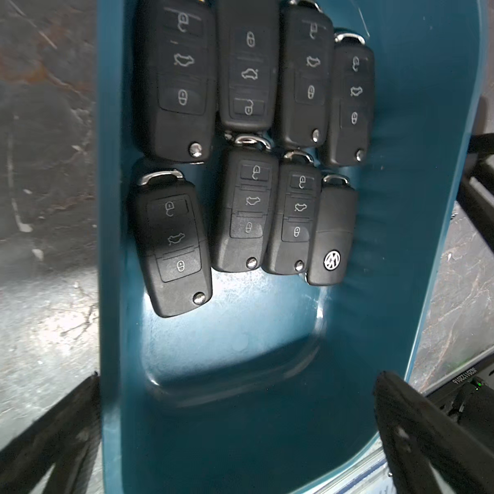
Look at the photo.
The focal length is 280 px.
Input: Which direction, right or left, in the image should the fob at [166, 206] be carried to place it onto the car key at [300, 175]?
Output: right
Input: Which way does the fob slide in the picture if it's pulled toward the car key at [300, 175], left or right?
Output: right
